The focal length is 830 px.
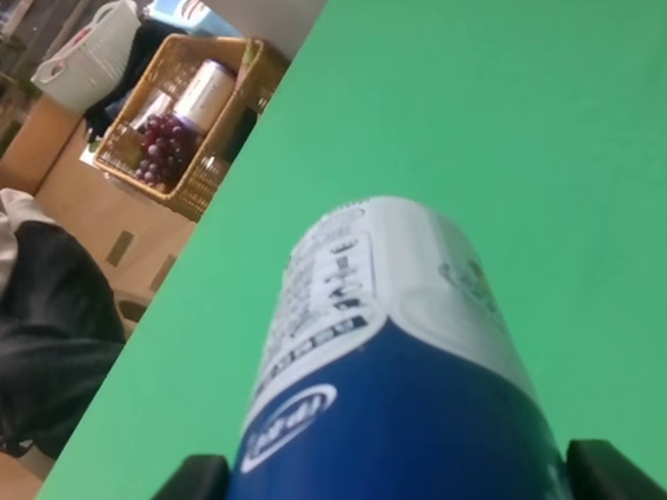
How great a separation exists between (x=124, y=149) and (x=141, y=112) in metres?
0.077

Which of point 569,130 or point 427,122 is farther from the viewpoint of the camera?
point 427,122

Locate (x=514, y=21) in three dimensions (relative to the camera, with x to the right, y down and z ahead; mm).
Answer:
(126, -158, 581)

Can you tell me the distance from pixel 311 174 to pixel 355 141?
0.156 feet

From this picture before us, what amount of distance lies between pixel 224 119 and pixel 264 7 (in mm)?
243

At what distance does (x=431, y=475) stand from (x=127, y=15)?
5.537 ft

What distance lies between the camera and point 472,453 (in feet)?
0.301

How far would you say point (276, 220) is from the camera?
67.3 cm

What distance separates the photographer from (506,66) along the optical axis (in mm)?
560

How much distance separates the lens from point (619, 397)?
370mm

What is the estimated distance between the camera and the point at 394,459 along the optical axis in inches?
3.52

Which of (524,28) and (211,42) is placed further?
(211,42)

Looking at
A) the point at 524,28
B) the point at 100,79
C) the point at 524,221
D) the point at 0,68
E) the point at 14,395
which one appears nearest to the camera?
the point at 524,221

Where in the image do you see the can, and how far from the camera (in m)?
(398, 392), 0.100 m

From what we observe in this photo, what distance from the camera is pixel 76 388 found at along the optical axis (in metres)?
1.183

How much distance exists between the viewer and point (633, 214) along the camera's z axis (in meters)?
0.418

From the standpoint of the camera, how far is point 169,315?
718mm

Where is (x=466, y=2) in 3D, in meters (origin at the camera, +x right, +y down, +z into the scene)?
(0.101, -0.189, 0.639)
